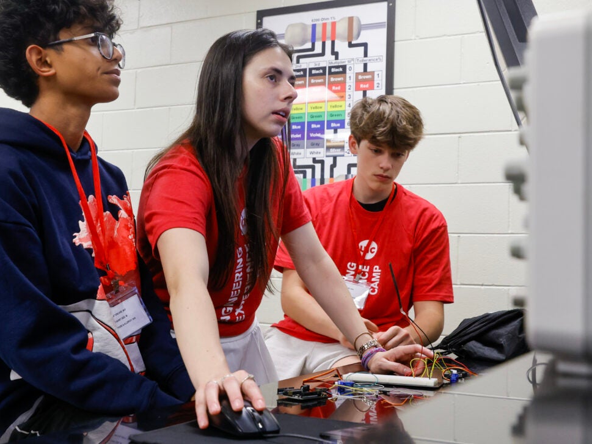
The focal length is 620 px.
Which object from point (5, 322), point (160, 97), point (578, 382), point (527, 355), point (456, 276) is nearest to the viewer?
point (578, 382)

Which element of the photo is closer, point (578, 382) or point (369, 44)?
point (578, 382)

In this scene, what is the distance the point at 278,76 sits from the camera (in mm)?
1397

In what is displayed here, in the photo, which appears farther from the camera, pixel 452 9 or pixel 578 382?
pixel 452 9

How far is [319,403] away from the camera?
3.11 feet

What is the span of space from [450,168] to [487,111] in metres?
0.28

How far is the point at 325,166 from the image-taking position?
2869 millimetres

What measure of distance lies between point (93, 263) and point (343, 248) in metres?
1.08

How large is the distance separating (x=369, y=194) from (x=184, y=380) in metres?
1.18

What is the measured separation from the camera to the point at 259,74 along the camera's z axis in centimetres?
138

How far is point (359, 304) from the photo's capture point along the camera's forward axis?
200cm

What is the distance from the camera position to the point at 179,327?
1010mm

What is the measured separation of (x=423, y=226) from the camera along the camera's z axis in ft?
7.09

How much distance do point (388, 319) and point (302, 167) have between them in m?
1.07

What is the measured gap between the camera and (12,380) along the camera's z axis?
1.08m

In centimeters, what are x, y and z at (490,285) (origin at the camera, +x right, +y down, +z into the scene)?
(80, 26, 258)

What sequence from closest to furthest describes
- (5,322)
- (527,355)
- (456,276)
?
(5,322) → (527,355) → (456,276)

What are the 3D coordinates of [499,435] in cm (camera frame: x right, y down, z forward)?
(17, 18, 52)

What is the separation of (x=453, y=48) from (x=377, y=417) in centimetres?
216

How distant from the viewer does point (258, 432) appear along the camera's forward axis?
708 millimetres

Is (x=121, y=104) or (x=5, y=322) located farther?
(x=121, y=104)

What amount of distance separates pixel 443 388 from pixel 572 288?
2.57 feet

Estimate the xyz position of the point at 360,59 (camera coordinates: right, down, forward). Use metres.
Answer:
(0.29, -0.74, 2.82)
